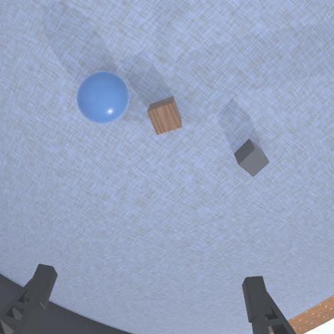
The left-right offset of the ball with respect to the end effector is 6.7 centimeters to the left.
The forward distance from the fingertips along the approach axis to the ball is 19.3 centimeters.
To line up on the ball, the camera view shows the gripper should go up.
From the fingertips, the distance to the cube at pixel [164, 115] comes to 22.2 centimeters.
